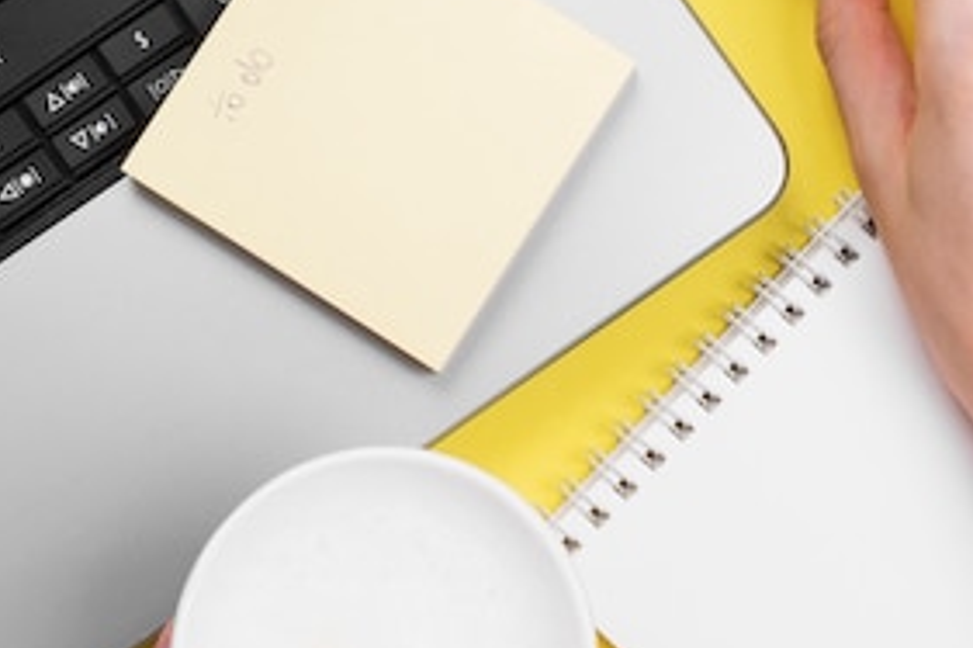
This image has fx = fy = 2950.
Relative to the camera, the white sticky note located at <379, 116> sits at a depth of 59.9 centimetres.
Point <185, 181> lies at roughly 59.1 centimetres from the camera.
Measured from the camera, the laptop key located at <32, 29> is 58.8 centimetres away.
In camera coordinates, point <140, 32> has a depth of 59.3 centimetres.
